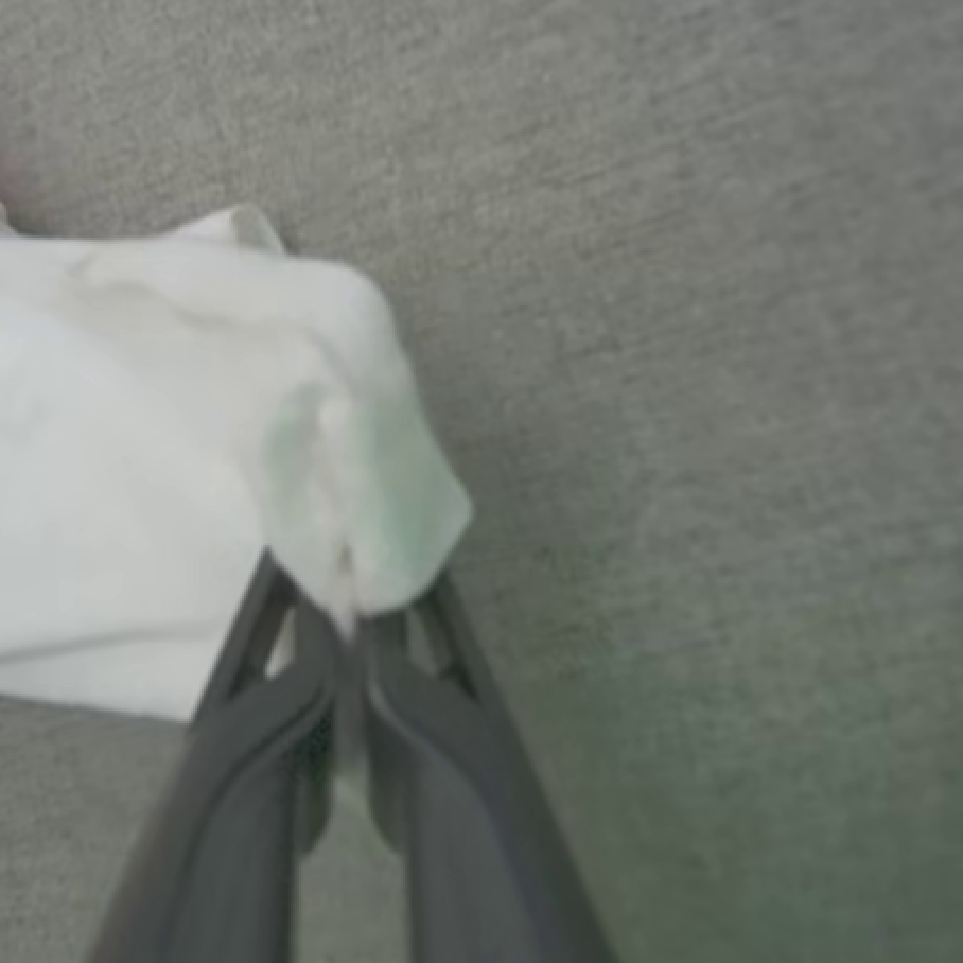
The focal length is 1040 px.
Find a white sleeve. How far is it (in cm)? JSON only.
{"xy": [49, 416], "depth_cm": 13.1}
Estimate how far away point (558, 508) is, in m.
0.128
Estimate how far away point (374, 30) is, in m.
0.149
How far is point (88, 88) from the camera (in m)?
0.165
